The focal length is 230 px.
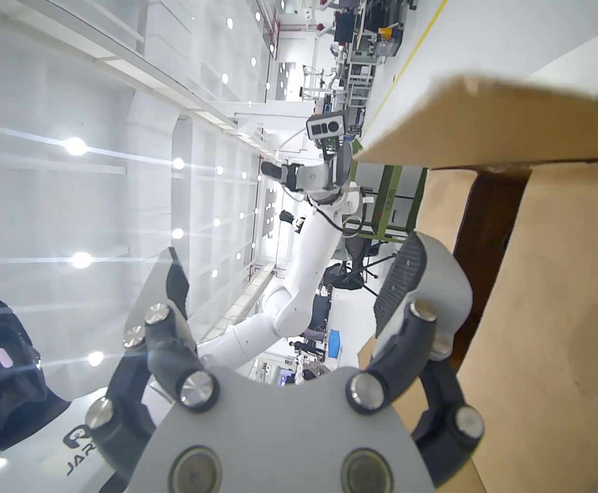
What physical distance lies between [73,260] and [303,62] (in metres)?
7.434

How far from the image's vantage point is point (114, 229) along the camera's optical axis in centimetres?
368.6

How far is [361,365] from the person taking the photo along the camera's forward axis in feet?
1.253

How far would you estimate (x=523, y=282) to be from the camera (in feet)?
0.456

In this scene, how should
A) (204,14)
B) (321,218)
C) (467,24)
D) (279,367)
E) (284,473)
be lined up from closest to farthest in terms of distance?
(284,473) → (321,218) → (467,24) → (204,14) → (279,367)

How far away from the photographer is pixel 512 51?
1.119 m

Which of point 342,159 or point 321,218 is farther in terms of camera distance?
point 321,218

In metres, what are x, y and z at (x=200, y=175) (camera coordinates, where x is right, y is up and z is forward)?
(-2.081, 1.457, 5.151)

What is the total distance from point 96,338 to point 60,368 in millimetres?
623

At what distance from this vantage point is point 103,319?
147.84 inches

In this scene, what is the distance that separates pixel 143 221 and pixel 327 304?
4343 mm

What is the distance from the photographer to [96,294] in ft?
11.725

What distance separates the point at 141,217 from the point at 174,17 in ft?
11.652

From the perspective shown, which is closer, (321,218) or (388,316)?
(388,316)

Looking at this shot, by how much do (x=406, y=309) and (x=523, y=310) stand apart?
0.139 meters

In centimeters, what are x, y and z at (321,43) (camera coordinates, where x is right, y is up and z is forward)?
(91.0, 568.0, 617.6)

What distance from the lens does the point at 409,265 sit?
8.6cm

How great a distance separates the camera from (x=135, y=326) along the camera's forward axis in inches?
3.09

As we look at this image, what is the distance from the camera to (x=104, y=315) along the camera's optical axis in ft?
12.331

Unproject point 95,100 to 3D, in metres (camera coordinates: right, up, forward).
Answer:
(-2.805, 2.001, 3.016)

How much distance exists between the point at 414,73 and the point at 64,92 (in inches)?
181.56

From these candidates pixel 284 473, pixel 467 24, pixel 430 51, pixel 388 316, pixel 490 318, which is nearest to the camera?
pixel 284 473

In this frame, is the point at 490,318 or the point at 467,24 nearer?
the point at 490,318
